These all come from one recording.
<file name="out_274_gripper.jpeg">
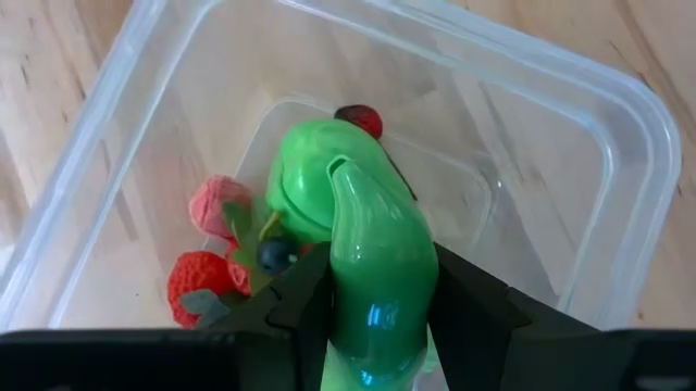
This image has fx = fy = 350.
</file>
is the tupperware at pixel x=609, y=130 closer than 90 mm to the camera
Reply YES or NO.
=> NO
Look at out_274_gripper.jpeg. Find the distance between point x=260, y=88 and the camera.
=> 175 mm
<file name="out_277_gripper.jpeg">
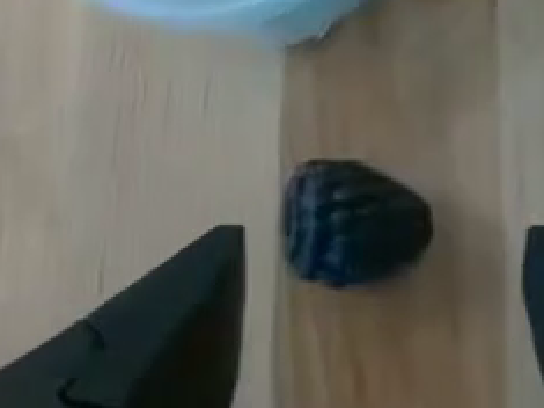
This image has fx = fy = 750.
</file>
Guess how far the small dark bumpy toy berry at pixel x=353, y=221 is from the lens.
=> 128 mm
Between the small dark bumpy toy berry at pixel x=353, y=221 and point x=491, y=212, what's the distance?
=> 32 mm
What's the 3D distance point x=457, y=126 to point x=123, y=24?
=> 74 mm
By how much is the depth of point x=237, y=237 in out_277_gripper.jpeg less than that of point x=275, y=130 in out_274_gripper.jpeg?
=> 71 mm
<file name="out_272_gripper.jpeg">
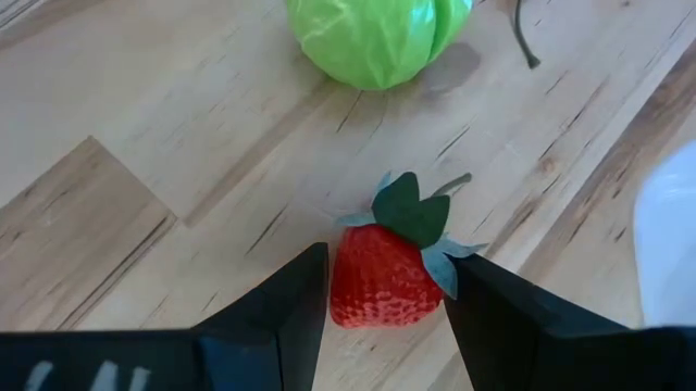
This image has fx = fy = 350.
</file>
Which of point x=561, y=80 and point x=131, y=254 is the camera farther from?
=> point x=561, y=80
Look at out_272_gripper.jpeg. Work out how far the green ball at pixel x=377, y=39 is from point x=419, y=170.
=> 49 mm
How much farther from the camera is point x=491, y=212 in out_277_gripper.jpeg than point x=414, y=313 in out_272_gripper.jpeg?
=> 44 mm
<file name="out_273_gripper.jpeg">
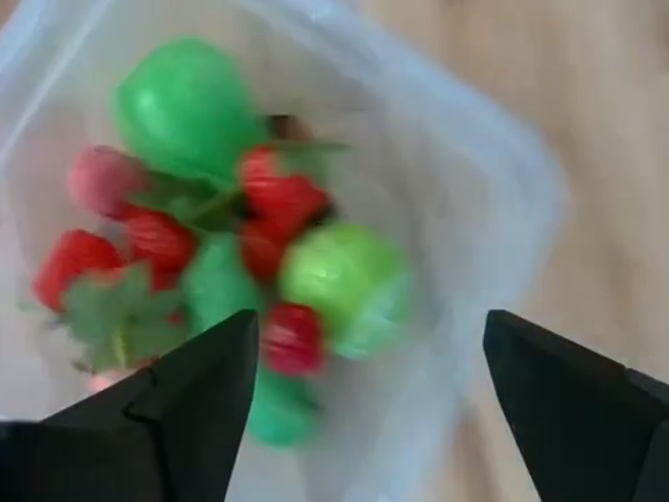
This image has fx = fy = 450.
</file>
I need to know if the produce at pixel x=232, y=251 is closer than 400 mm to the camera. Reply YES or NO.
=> YES
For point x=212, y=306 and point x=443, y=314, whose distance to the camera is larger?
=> point x=443, y=314
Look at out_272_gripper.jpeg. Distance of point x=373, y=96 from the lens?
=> 127 mm
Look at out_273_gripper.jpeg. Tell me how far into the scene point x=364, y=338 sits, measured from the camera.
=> 172 mm
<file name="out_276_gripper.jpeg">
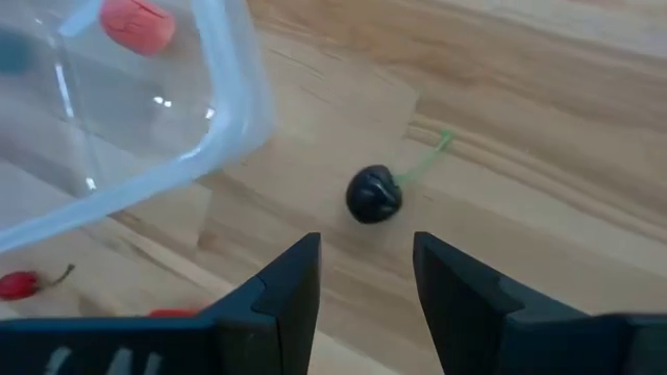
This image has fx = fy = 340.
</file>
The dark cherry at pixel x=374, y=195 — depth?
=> 147 mm
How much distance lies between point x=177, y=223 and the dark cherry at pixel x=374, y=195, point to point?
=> 123 mm
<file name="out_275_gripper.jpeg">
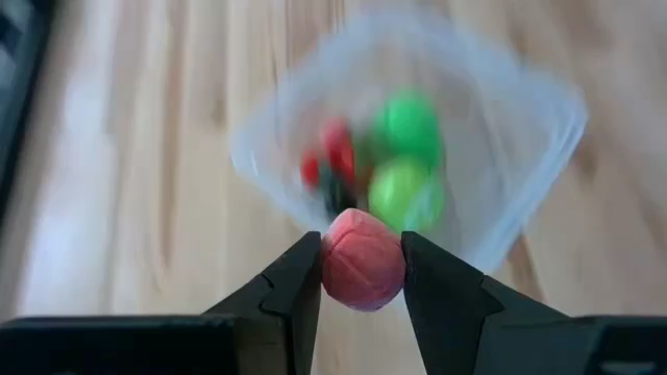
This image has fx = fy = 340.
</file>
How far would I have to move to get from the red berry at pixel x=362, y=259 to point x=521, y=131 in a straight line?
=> 243 mm
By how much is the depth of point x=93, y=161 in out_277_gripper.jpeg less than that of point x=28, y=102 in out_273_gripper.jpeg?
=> 30 mm
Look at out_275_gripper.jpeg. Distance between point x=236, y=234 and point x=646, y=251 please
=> 306 mm
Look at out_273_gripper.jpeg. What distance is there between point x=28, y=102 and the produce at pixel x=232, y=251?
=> 112 mm
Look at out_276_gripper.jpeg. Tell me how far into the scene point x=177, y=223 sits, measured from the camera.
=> 198 mm
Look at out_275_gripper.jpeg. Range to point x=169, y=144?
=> 297 mm
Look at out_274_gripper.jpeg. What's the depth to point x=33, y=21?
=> 180 mm
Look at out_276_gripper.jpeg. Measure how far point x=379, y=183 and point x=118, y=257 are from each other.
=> 180 mm
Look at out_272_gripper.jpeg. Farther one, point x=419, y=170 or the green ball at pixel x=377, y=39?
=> point x=419, y=170
